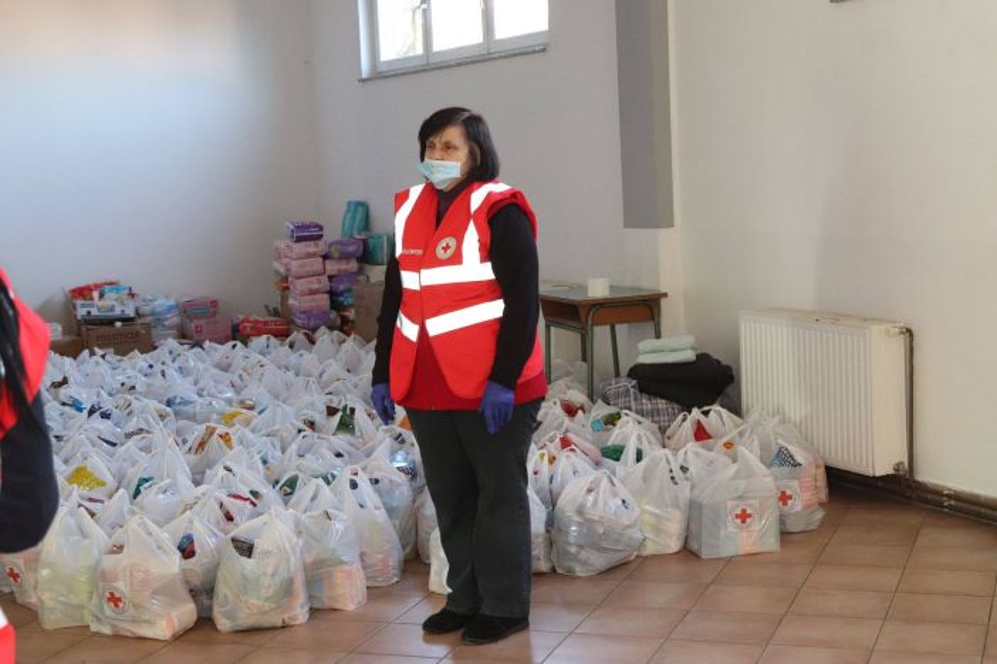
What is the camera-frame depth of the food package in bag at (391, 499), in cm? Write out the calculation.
Opposite edges: (370, 456), (415, 548)
True size parallel to the image plane ≈ 31.2 cm
Size in the image = √((415 − 370)² + (548 − 456)²) = 102 px
Focal length ≈ 1250 px
Depth = focal length × true size / size in the image = 1250 × 31.2 / 102 = 382.4 cm
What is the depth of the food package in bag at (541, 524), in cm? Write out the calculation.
Opposite edges: (531, 486), (536, 573)
True size parallel to the image plane ≈ 24.9 cm
Size in the image = √((536 − 531)² + (573 − 486)²) = 87 px
Depth = focal length × true size / size in the image = 1250 × 24.9 / 87 = 357.8 cm
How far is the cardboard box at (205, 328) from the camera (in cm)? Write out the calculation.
Opposite edges: (184, 332), (231, 329)
True size parallel to the image plane ≈ 28.7 cm
Size in the image = √((231 − 184)² + (332 − 329)²) = 47 px
Depth = focal length × true size / size in the image = 1250 × 28.7 / 47 = 763.3 cm
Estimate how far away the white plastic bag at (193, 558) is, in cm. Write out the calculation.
Opposite edges: (172, 519), (210, 615)
True size parallel to the image plane ≈ 27.6 cm
Size in the image = √((210 − 172)² + (615 − 519)²) = 103 px
Depth = focal length × true size / size in the image = 1250 × 27.6 / 103 = 335.0 cm
